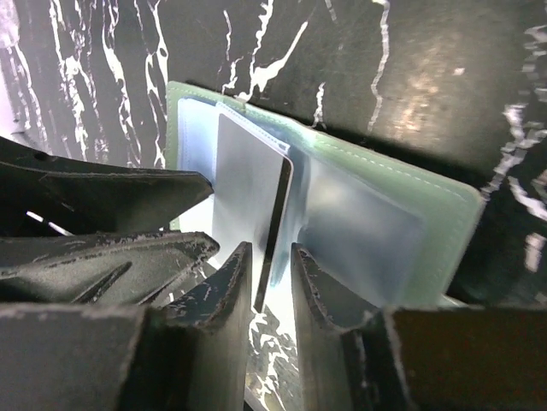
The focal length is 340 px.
The side offset from the fingertips to the green cover at pixel (449,205) works out to 2.1 inches to the right.
